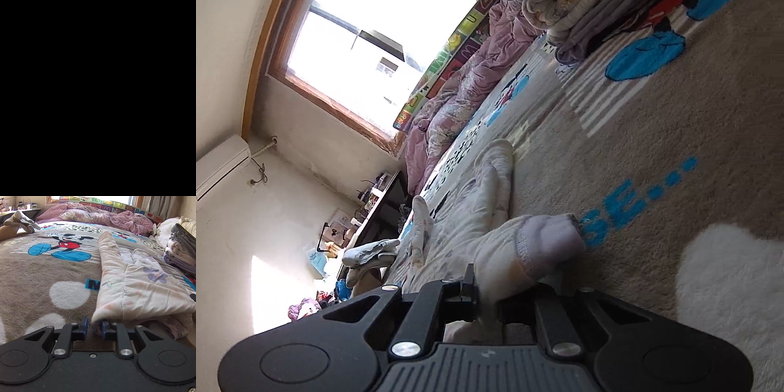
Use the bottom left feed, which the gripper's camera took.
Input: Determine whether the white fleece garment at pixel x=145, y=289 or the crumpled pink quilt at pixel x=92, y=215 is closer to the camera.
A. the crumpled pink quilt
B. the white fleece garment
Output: B
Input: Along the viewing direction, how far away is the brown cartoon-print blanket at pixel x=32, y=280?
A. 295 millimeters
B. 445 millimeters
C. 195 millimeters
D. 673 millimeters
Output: C
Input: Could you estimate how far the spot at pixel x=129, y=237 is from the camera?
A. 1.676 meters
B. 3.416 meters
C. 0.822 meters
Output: C
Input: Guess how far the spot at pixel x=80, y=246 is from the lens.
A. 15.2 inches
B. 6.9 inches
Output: A
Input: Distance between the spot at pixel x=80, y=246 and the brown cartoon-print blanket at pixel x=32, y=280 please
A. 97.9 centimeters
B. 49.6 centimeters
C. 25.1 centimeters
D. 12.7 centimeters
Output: C
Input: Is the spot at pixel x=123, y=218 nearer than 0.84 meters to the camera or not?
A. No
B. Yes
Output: A
